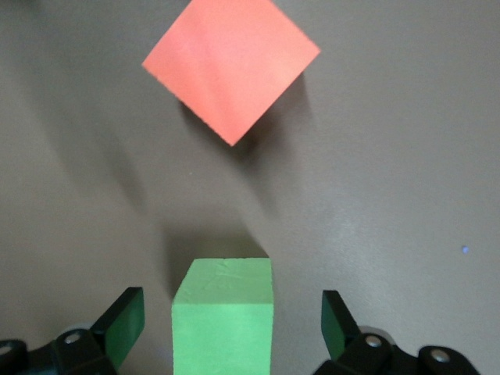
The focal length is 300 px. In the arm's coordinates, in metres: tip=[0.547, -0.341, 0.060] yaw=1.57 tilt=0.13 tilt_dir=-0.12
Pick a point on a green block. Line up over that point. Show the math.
Green block: at (224, 313)
Going straight down, the gripper lands at: (235, 287)
Offset right in the image ~ -0.006 m
Offset up in the image ~ -0.009 m
Image right, in the arm's axes = (cos(yaw), sin(yaw)) = (cos(1.57), sin(1.57)) = (0.001, 1.000)
Image up, in the arm's axes = (-sin(yaw), cos(yaw)) = (-1.000, 0.001)
Move = offset right * image right + offset up * image up = -0.006 * (0.001, 1.000) + (-0.009) * (-1.000, 0.001) = (0.009, -0.006) m
Target = tip + move = (0.547, -0.341) + (0.009, -0.006) = (0.556, -0.347) m
Length of the move = sqrt(0.009**2 + (-0.006)**2) = 0.011 m
Lined up before the move (within 0.02 m)? 0.011 < 0.02, so yes
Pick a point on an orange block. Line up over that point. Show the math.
Orange block: at (232, 67)
Going straight down, the gripper lands at: (235, 287)
Offset right in the image ~ 0.002 m
Offset up in the image ~ 0.122 m
Image right, in the arm's axes = (cos(yaw), sin(yaw)) = (cos(1.57), sin(1.57)) = (0.001, 1.000)
Image up, in the arm's axes = (-sin(yaw), cos(yaw)) = (-1.000, 0.001)
Move = offset right * image right + offset up * image up = 0.002 * (0.001, 1.000) + 0.122 * (-1.000, 0.001) = (-0.122, 0.002) m
Target = tip + move = (0.547, -0.341) + (-0.122, 0.002) = (0.425, -0.339) m
Length of the move = sqrt((-0.122)**2 + 0.002**2) = 0.122 m
Lined up before the move (within 0.02 m)? 0.122 >= 0.02, so no
